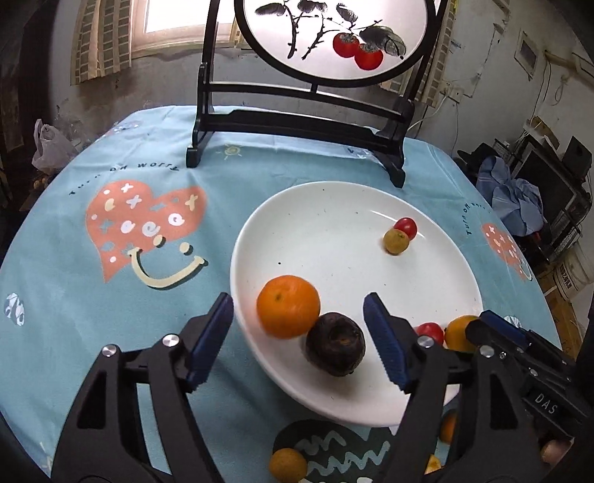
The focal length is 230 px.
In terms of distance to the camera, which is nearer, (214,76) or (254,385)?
(254,385)

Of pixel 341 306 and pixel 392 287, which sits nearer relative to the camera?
pixel 341 306

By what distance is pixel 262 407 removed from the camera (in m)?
0.129

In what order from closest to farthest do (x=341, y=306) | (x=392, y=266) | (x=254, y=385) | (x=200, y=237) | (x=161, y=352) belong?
1. (x=161, y=352)
2. (x=254, y=385)
3. (x=341, y=306)
4. (x=200, y=237)
5. (x=392, y=266)

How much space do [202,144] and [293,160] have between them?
14.7 centimetres

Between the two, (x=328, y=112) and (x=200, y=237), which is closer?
(x=200, y=237)

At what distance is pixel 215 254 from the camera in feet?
0.675

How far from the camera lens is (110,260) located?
6.58 inches

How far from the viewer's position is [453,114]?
2.874 ft

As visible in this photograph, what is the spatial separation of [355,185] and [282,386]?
0.235m

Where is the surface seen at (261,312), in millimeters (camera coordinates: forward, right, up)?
(150, -24, -49)

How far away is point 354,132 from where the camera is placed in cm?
36.5

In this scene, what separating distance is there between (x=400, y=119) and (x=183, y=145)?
381mm

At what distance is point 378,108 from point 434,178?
0.660 ft

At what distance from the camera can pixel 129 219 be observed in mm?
201

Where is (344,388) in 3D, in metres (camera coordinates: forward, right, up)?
(0.141, 0.034, -0.108)

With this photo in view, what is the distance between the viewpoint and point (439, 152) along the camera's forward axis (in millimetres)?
539

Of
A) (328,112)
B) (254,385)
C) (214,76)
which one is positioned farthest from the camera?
(328,112)

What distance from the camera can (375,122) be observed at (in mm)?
933

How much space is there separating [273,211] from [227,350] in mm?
133

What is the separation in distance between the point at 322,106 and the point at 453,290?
92.3 cm

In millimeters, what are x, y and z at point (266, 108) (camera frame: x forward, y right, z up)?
(867, -134, 573)

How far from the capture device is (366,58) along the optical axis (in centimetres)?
25.3
